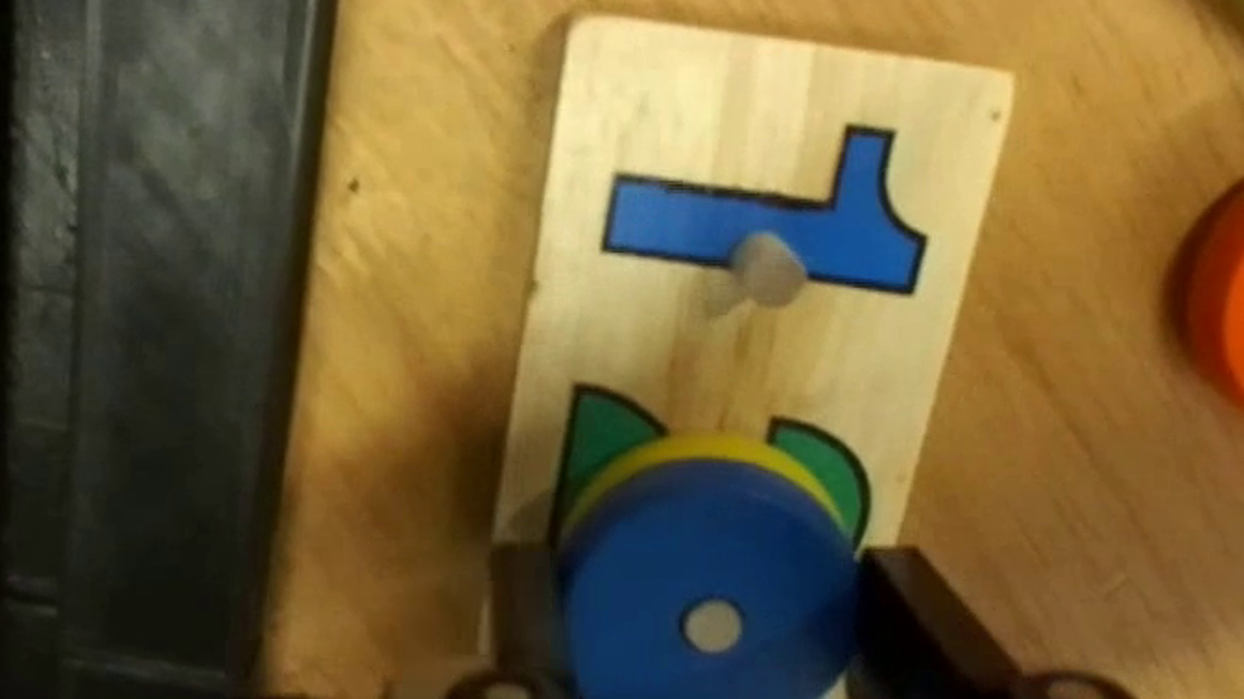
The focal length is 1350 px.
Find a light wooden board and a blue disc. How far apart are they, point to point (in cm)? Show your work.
Light wooden board: pixel (694, 104), depth ≈ 16.2 cm
Blue disc: pixel (704, 552), depth ≈ 15.5 cm
Difference in the image plane ≈ 5.3 cm
Depth difference = 16.2 - 15.5 = 0.7 cm
Total distance = sqrt(difference in the image plane^2 + depth difference^2) = sqrt(5.3^2 + 0.7^2) = 5.3 cm
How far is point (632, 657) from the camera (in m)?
0.16
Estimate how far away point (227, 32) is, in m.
0.15
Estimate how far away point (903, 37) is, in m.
0.17
